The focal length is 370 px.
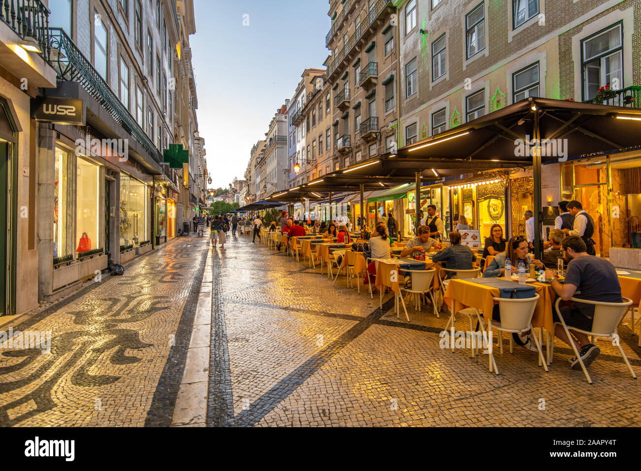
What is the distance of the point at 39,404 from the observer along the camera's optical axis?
325 centimetres

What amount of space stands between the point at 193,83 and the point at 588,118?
2091 inches

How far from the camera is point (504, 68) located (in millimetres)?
14492

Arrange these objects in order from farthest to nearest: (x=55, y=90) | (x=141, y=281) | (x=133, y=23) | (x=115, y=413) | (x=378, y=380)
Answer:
1. (x=133, y=23)
2. (x=141, y=281)
3. (x=55, y=90)
4. (x=378, y=380)
5. (x=115, y=413)

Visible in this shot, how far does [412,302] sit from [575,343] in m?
3.29

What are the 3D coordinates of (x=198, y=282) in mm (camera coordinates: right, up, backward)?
(-3208, -1225, -9766)

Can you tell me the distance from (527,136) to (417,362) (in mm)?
5547

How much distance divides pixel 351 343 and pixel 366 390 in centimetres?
139

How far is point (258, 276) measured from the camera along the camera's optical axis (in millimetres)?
10805

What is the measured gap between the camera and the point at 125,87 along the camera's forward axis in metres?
14.6

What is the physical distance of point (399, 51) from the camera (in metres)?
22.9

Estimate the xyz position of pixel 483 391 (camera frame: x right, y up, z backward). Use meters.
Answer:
(1.54, -1.48, -3.52)

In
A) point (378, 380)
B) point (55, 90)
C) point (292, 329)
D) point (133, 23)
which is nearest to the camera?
point (378, 380)

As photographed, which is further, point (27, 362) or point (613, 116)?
point (613, 116)

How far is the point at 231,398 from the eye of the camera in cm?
343

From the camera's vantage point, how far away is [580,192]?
11781mm

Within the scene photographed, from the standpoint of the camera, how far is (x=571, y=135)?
7.71 metres

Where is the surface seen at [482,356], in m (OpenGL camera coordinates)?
(1.94, -1.45, -4.44)

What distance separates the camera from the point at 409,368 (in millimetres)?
4078

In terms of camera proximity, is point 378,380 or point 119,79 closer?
point 378,380

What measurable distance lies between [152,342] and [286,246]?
12.7 metres

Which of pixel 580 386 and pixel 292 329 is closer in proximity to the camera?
pixel 580 386

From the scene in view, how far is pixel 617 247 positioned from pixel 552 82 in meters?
5.67
